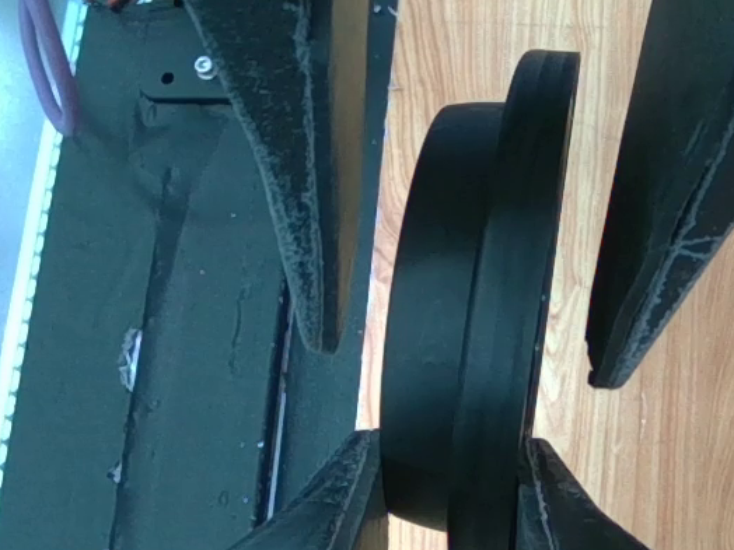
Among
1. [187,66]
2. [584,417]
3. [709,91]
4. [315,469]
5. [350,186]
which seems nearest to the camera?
[709,91]

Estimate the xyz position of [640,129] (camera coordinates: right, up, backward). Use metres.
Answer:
(0.038, 0.020, -0.123)

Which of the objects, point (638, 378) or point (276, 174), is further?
point (638, 378)

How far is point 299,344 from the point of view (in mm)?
399

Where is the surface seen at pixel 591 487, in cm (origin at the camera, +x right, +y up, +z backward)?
(9.0, -8.5, -34.9)

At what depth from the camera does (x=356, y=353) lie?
0.39m

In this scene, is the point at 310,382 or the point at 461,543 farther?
the point at 310,382

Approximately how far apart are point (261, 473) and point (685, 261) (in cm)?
29.7

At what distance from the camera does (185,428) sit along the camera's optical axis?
1.289ft

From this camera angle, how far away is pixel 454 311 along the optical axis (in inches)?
4.72

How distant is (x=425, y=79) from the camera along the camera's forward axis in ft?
1.38

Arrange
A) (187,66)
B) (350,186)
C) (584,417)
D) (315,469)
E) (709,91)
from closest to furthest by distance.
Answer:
(709,91)
(350,186)
(584,417)
(315,469)
(187,66)

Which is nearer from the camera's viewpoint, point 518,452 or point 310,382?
point 518,452

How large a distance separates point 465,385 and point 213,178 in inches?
12.77

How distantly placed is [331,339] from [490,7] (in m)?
0.33

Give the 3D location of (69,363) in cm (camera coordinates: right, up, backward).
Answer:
(-13.1, -4.0, -41.2)

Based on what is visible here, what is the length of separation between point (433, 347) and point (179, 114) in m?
0.34

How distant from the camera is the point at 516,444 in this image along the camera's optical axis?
0.12 meters

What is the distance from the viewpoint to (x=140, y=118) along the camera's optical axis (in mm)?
442

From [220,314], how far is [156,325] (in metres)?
0.03

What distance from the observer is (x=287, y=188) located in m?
0.11

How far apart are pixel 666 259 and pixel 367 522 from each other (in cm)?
5.2

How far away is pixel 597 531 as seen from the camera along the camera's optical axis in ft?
0.32
